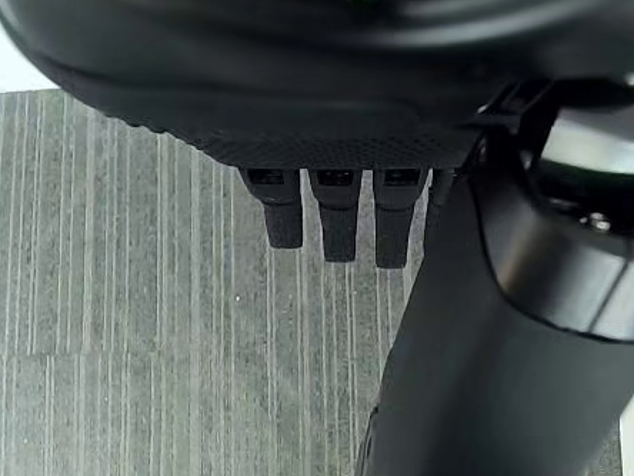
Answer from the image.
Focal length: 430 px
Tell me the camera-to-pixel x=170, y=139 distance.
65.8 centimeters

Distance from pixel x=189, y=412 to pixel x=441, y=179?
59.1 centimeters

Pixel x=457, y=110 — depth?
6.0 centimeters

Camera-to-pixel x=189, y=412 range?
61.3 centimeters

